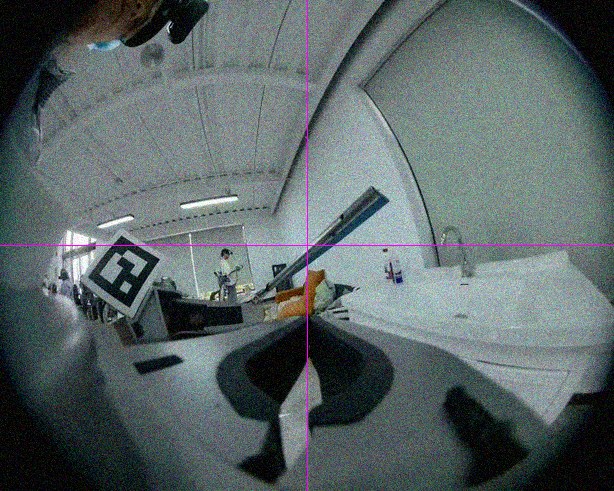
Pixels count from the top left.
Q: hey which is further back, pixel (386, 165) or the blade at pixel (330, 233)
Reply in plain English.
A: Farther: pixel (386, 165)
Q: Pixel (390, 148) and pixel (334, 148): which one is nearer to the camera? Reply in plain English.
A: Looks like pixel (390, 148).
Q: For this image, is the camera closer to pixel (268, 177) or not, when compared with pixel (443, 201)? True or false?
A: false
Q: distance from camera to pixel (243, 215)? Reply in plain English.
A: 427.9 centimeters from the camera.
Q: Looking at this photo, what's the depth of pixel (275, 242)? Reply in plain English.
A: Roughly 441.1 centimeters from the viewpoint.
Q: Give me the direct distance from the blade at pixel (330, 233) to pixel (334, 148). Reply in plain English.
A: Just about 169.1 centimeters.
